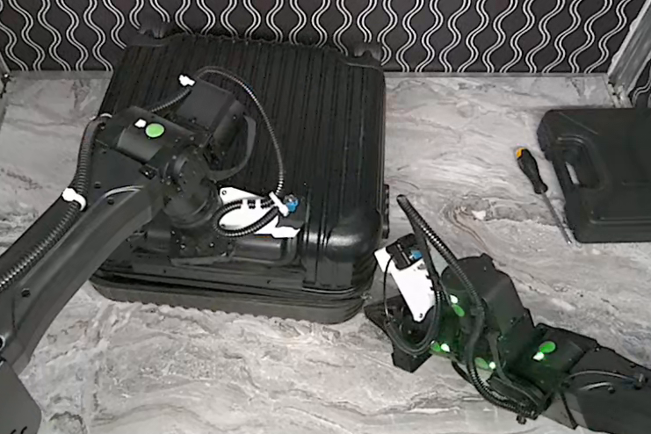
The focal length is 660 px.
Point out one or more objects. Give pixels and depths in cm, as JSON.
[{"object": "black handled screwdriver", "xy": [529, 163], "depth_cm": 107.9}, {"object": "black plastic tool case", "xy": [619, 173], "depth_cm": 102.0}]
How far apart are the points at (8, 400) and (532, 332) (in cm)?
49.6
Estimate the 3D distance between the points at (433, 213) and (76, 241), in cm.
68.3
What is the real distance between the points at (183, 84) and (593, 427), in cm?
49.1
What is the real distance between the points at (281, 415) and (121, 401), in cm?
20.9
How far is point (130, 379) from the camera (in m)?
0.88
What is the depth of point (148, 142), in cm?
55.3
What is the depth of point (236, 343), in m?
0.91
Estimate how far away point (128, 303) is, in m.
0.91
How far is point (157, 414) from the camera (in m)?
0.85
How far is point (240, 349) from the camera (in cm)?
90.0
